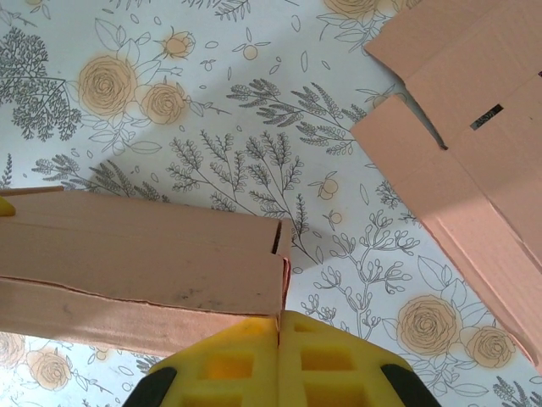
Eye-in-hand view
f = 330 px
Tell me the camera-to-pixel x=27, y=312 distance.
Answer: 11.0 cm.
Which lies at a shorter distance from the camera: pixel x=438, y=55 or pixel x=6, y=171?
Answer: Pixel x=438, y=55.
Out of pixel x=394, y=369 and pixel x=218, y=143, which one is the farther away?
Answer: Pixel x=218, y=143.
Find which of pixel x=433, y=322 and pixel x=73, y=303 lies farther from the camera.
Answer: Pixel x=433, y=322.
